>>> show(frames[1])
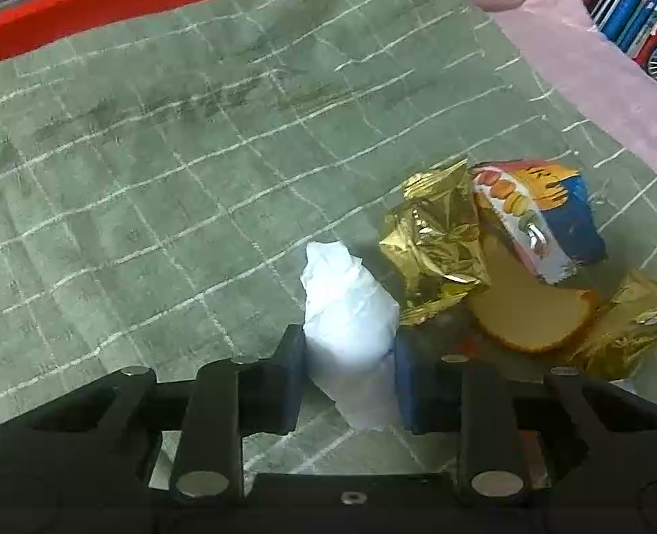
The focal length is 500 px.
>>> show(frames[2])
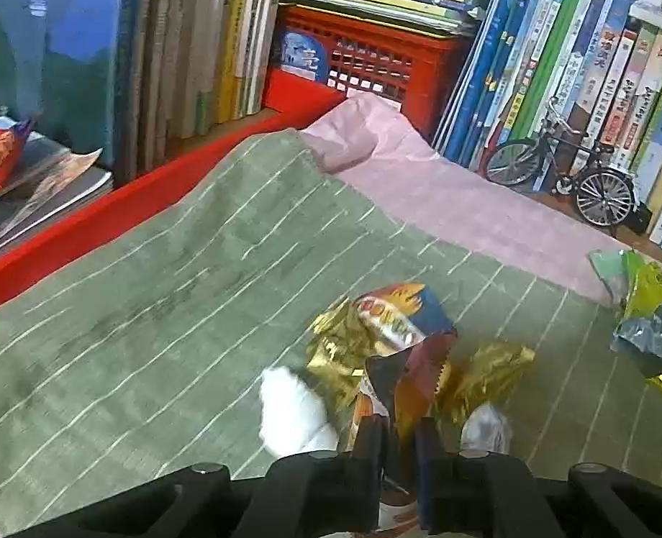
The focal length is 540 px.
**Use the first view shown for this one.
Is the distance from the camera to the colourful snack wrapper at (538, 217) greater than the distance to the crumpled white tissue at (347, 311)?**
yep

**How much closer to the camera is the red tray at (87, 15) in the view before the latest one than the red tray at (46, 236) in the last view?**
0.119 m

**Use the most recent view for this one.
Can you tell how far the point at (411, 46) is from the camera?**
0.534 m

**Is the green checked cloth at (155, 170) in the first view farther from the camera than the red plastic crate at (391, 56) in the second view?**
nope

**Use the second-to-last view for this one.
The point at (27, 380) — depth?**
0.154 m

